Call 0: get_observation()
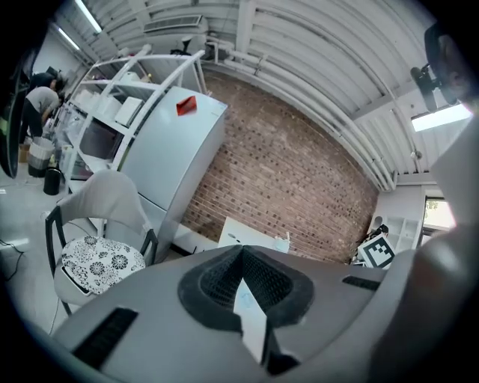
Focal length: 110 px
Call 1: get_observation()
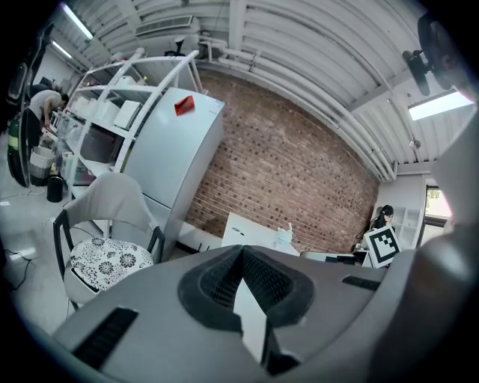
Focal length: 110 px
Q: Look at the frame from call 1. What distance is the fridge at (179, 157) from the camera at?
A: Somewhere near 69 cm.
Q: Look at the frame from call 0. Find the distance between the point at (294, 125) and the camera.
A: It's about 141 cm away.
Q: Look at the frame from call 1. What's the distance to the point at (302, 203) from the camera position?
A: The point at (302, 203) sits about 144 cm away.
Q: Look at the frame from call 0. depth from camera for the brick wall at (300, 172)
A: It's 142 cm away.
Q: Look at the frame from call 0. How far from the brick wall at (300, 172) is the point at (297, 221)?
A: I'd say 66 cm.
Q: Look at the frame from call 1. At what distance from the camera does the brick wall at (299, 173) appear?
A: Maybe 142 cm.
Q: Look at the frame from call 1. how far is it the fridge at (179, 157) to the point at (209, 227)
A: About 94 cm, straight-line.
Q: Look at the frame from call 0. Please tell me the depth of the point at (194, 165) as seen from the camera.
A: The point at (194, 165) sits about 79 cm away.
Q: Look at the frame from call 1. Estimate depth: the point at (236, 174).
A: Around 134 cm.
